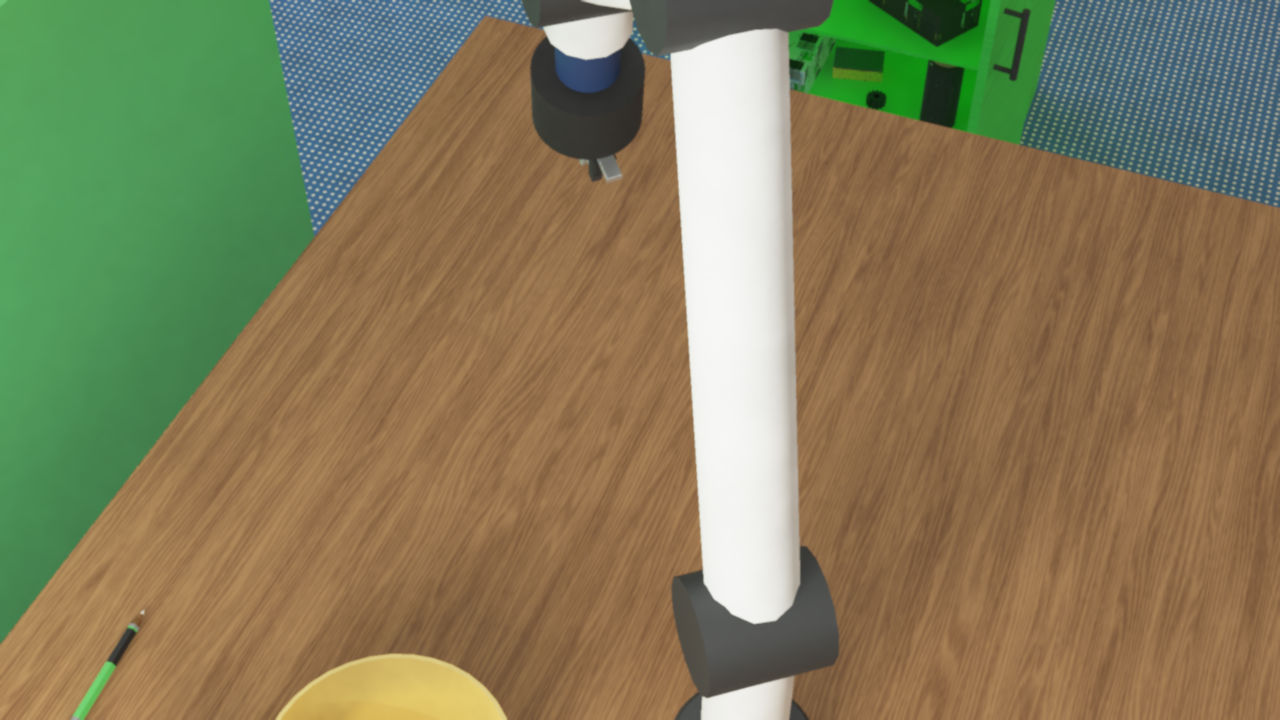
**Question:** does the camera sit more than 4 feet from the surface at 51,208
Reply YES or NO.
**Answer:** YES.

**Question:** Tell me if the surface at 485,400 is nearer to the camera than 9 feet. Reply YES or NO.
**Answer:** YES.

**Question:** Which has more distance from the camera: the surface at 304,350 or the surface at 790,535?
**Answer:** The surface at 304,350.

**Question:** Of the two, the surface at 1134,346 and the surface at 722,599, which one is farther back?
**Answer:** The surface at 1134,346.

**Question:** Camera distance of the surface at 296,701?
**Answer:** Approximately 3.8 feet.

**Question:** Length of the straight line joining the surface at 485,400 and the surface at 304,350?
**Answer:** Approximately 0.6 feet.

**Question:** Estimate the true distance between the surface at 1134,346 and the surface at 296,701.
**Answer:** Approximately 2.6 feet.

